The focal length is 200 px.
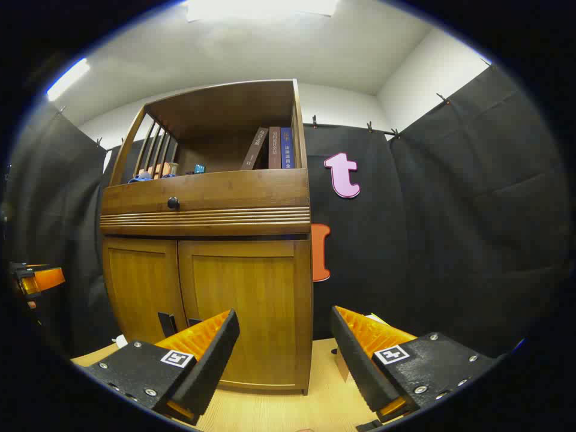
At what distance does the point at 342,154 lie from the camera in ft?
3.414

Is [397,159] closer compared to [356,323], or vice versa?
[356,323]

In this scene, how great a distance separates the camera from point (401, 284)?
2.926 ft

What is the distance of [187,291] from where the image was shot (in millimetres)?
343

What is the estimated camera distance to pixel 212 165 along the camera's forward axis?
0.793 meters

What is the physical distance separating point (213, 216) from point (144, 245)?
0.200 m

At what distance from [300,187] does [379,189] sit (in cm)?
81.1

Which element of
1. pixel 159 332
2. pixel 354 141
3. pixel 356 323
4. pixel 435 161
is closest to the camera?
pixel 356 323

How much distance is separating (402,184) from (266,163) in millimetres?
913

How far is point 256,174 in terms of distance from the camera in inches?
15.09

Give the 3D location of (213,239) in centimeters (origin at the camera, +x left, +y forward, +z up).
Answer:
(15.2, 36.6, -5.4)

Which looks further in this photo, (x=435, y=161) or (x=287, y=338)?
(x=435, y=161)

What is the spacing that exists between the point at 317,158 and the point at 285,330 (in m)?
0.960

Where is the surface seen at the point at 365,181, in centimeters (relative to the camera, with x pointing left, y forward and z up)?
(-44.1, 101.7, 22.5)

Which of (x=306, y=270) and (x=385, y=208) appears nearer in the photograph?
(x=306, y=270)

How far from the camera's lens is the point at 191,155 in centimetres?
80.4

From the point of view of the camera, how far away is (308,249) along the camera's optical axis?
366 millimetres

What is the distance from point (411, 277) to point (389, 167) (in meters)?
0.764

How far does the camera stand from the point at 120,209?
1.122ft

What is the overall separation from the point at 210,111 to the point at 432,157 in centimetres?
113.7

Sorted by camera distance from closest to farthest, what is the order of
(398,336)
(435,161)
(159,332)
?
(398,336)
(159,332)
(435,161)

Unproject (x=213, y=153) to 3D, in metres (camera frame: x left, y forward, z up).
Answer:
(0.349, 0.809, 0.337)

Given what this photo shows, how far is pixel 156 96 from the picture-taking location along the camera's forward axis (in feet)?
5.724
